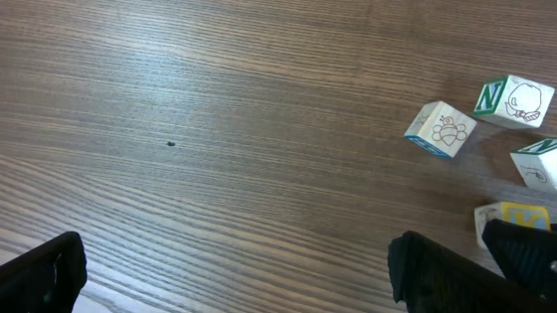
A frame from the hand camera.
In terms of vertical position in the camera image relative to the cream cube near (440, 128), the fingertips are further down.
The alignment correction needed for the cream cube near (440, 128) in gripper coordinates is 140 mm right and 24 mm down.
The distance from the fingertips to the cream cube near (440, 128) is 197 mm.
